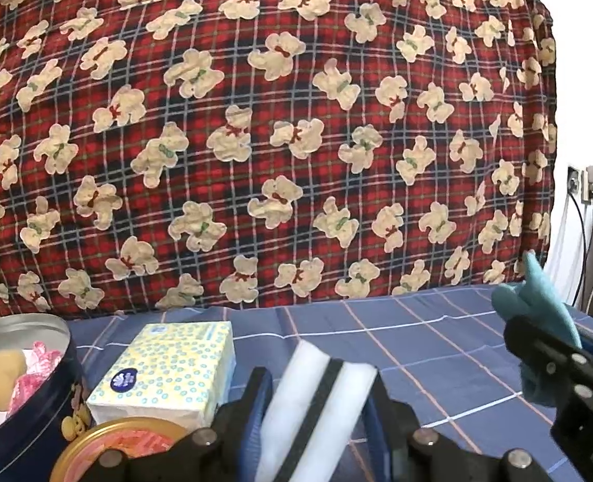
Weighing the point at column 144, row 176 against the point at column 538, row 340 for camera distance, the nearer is the point at column 538, row 340.
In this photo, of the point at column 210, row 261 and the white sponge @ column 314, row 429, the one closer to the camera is the white sponge @ column 314, row 429.
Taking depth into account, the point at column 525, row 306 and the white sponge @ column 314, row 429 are twelve centimetres apart.
